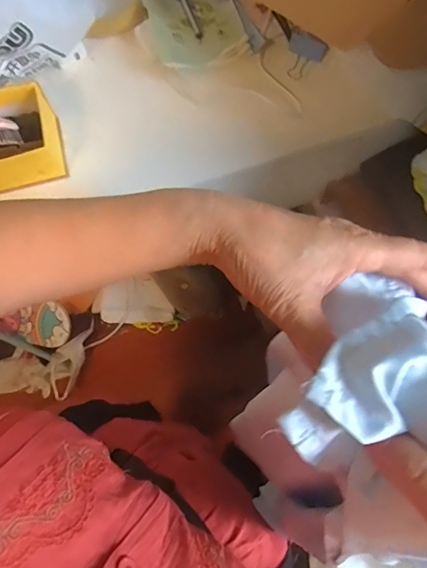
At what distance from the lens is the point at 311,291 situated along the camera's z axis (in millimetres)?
243

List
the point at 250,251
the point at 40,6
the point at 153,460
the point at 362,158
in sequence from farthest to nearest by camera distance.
the point at 362,158
the point at 40,6
the point at 153,460
the point at 250,251

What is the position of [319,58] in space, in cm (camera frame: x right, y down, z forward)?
(14.9, -31.8, 62.2)

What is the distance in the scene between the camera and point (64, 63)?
615mm

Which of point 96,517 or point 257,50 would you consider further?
point 257,50

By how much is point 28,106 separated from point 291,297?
1.619 feet

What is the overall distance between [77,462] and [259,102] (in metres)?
0.504

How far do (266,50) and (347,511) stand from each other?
23.74 inches

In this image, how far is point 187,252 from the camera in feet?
0.844

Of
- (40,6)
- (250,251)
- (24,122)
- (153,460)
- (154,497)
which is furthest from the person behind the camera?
(24,122)

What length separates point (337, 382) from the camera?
7.92 inches

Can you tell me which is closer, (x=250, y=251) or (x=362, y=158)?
(x=250, y=251)

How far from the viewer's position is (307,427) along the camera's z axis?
202mm

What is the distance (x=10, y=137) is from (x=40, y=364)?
0.905 m

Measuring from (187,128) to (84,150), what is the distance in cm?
14.4

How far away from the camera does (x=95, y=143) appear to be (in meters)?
0.603

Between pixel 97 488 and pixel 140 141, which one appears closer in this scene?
pixel 97 488

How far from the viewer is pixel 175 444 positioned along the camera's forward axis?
39.2cm

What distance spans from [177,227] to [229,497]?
248mm

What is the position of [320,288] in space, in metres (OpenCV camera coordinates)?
(0.060, 0.003, 0.247)

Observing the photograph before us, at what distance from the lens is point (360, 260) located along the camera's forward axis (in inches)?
9.72

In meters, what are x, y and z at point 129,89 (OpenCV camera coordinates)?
(-0.115, -0.267, 0.608)

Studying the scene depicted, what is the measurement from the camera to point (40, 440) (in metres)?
0.259
